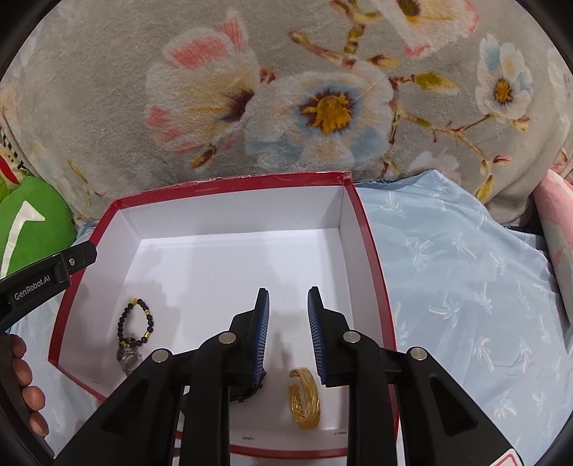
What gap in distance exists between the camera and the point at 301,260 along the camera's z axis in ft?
0.879

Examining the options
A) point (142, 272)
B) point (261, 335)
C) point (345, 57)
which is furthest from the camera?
point (142, 272)

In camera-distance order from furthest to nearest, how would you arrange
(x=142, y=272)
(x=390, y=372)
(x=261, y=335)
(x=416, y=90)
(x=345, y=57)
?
(x=142, y=272)
(x=416, y=90)
(x=345, y=57)
(x=261, y=335)
(x=390, y=372)

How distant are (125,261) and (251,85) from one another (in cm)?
30.6

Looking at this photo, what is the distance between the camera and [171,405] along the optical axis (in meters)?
0.045

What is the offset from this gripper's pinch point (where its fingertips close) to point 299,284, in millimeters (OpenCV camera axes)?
(12, 13, 120)

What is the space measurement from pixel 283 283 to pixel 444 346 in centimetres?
21.1

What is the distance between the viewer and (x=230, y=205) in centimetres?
26.2

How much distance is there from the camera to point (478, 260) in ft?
0.829

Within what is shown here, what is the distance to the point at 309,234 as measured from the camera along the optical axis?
290 mm

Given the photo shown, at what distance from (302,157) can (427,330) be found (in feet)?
0.960

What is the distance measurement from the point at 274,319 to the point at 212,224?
0.151 meters

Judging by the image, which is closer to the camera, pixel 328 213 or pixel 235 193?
pixel 235 193

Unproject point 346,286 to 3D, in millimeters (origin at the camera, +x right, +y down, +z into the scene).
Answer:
(66, 51, 241)

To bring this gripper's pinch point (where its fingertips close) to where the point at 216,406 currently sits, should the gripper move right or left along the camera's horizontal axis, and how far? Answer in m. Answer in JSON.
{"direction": "left", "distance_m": 0.020}

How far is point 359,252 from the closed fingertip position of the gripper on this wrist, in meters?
0.099

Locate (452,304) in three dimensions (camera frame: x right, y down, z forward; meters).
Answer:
(0.215, 0.083, 0.223)

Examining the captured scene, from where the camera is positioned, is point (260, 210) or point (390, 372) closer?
point (390, 372)

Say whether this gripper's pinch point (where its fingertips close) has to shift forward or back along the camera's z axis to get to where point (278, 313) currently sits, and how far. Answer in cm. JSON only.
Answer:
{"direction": "forward", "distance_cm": 10.1}

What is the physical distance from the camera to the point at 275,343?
20.8 cm

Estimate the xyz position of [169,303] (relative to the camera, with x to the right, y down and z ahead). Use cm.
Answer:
(-14.8, 7.8, 24.3)

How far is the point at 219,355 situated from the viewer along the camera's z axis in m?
0.065

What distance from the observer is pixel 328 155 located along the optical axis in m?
0.313

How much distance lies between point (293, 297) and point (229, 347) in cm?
17.4

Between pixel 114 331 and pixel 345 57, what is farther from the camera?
pixel 114 331

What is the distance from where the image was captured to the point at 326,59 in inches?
7.60
